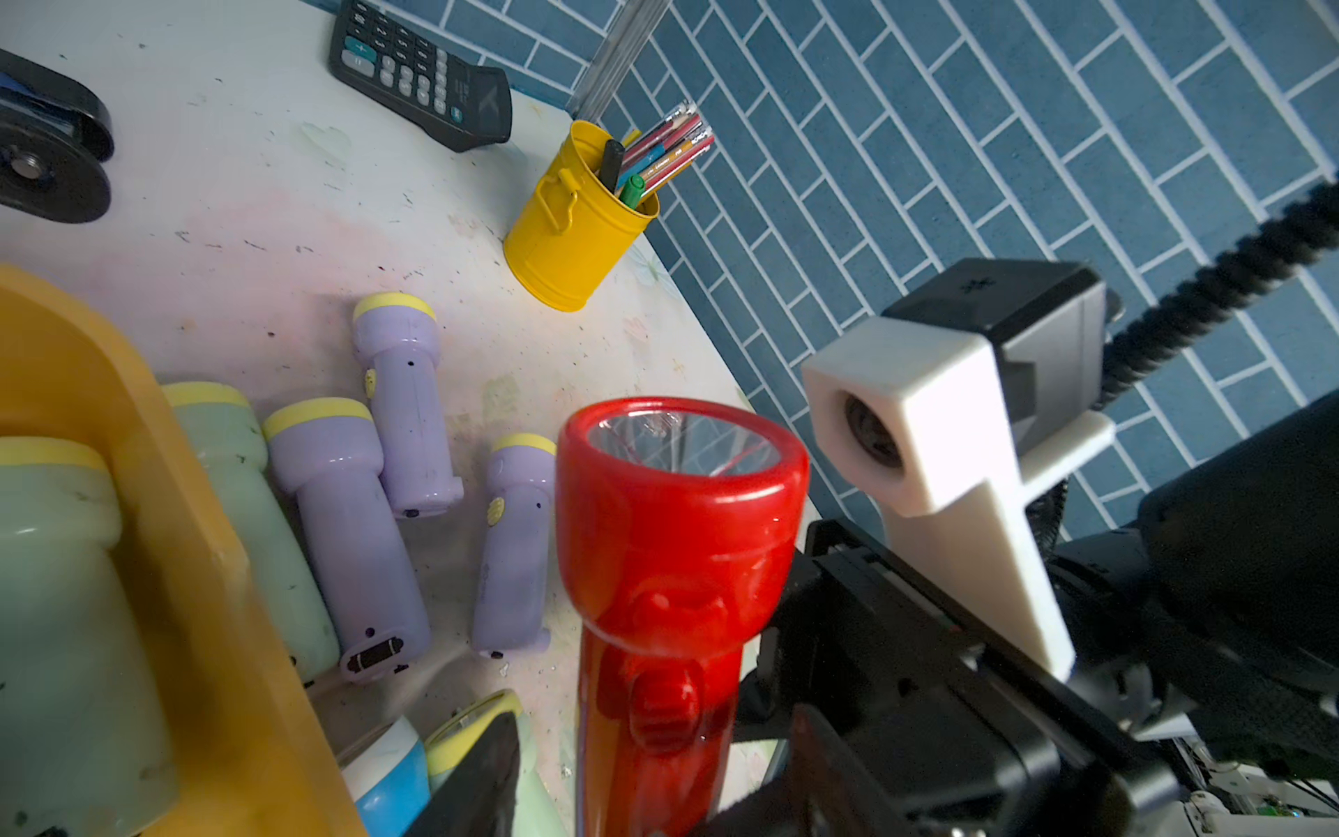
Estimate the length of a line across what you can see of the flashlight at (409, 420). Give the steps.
Physical span ~ 12.2 cm
Edge pixels: (389, 292), (424, 516)
Apparent span = sqrt((424 - 389)**2 + (516 - 292)**2) = 227 px
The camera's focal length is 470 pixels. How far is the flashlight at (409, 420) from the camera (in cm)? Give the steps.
Distance = focal length * physical span / apparent span = 470 * 12.2 / 227 = 25.3 cm
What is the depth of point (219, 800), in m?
0.17
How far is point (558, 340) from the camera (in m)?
0.42
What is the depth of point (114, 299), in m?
0.22
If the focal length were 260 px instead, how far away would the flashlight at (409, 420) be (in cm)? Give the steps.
Distance = focal length * physical span / apparent span = 260 * 12.2 / 227 = 14.0 cm
